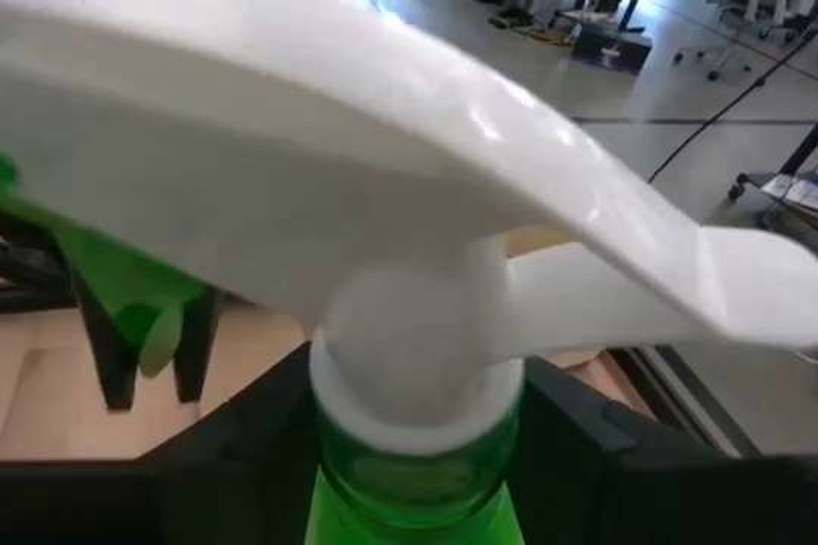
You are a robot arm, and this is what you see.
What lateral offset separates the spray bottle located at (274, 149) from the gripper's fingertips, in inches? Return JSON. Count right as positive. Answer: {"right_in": -0.8}
